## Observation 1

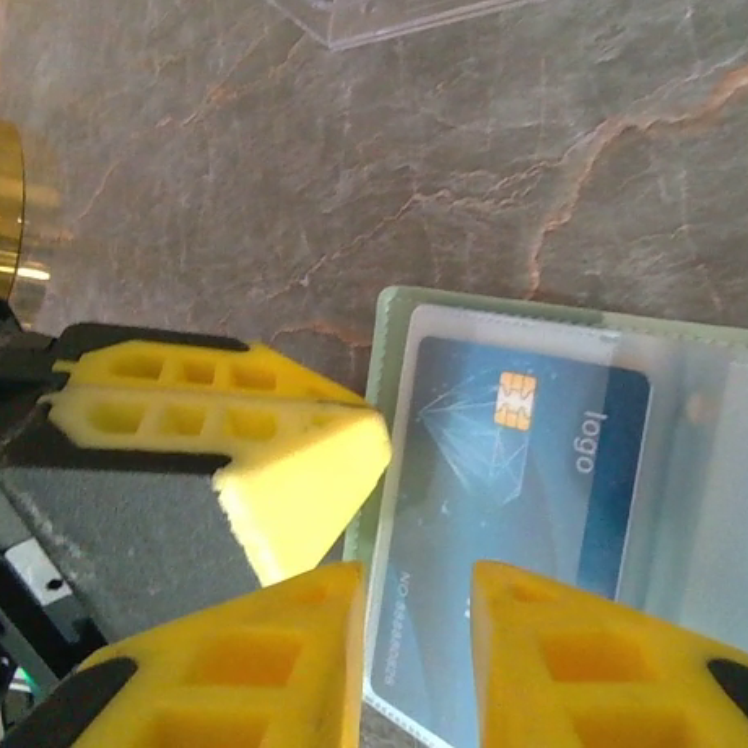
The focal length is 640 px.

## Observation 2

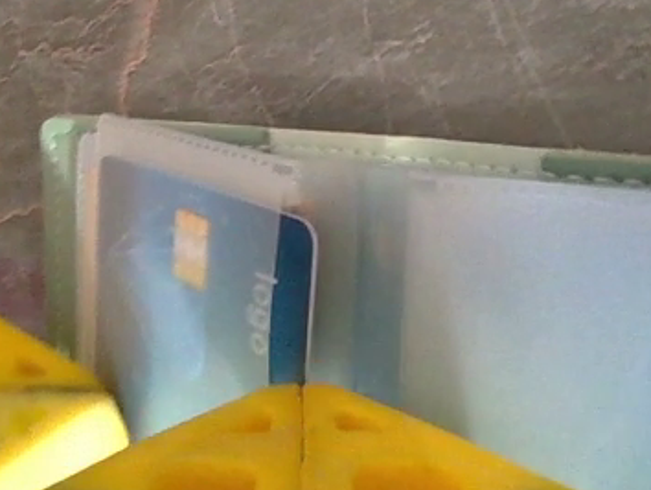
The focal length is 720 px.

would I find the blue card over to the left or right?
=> left
